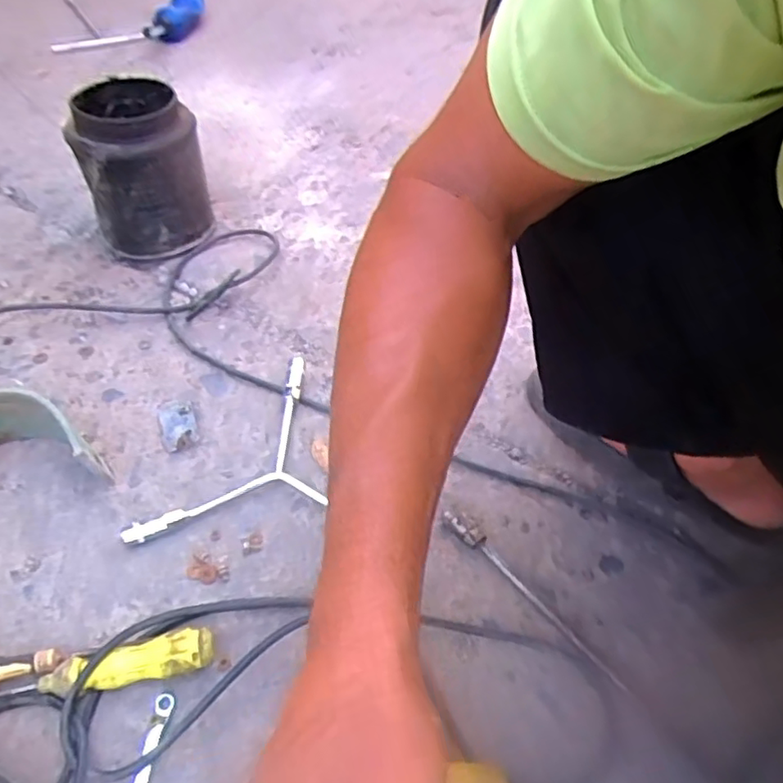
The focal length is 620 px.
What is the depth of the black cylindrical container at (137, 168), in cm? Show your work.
Edges: (107, 78), (177, 253)
Real span ≈ 22.6 cm
Span in pixels = √((177 - 107)² + (253 - 78)²) = 188 px
Distance = focal length × real span / span in pixels = 620 × 22.6 / 188 = 74.5 cm
